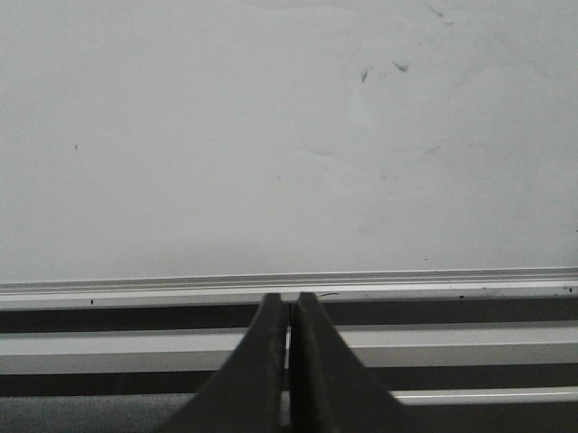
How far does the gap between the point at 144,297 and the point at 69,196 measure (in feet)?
0.225

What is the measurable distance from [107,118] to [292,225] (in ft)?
0.343

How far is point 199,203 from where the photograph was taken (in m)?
0.231

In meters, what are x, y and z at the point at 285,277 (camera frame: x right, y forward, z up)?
(-0.002, 0.255, -0.045)

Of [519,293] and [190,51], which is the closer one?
[190,51]

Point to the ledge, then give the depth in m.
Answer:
(405, 281), 0.254 m

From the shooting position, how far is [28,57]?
20.1 centimetres

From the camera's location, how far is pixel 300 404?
3.45 inches

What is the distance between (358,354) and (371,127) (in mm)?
132

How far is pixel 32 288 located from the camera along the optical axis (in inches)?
10.35

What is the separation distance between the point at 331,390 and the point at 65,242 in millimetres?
213

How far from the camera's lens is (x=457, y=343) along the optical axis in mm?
261

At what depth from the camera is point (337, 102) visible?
8.12 inches

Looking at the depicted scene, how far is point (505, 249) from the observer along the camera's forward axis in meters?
0.239

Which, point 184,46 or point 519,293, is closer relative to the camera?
point 184,46

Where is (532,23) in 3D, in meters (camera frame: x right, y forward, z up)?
(0.100, 0.185, 0.072)

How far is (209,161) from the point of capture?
222mm

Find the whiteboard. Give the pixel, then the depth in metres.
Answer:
(226, 136), 0.216 metres

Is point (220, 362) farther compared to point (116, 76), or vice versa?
point (220, 362)
